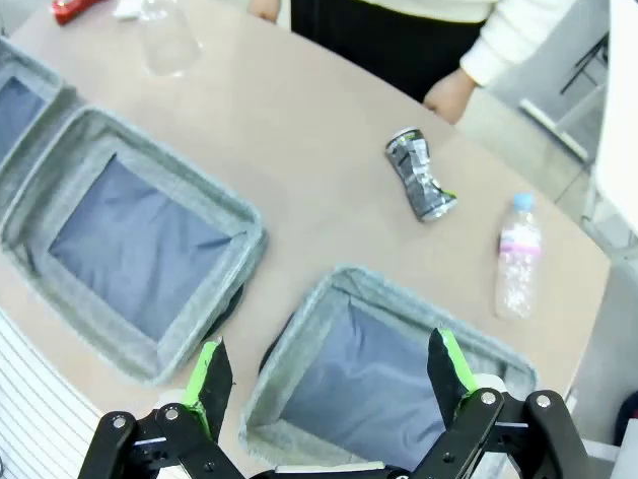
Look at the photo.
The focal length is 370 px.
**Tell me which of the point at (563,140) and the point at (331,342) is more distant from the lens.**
point at (563,140)

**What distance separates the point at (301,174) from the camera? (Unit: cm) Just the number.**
46.7

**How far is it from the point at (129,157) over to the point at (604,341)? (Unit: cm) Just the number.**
195.8

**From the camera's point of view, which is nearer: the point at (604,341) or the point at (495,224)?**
point at (495,224)

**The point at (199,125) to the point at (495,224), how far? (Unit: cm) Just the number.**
43.0

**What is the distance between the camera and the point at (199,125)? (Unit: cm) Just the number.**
46.9

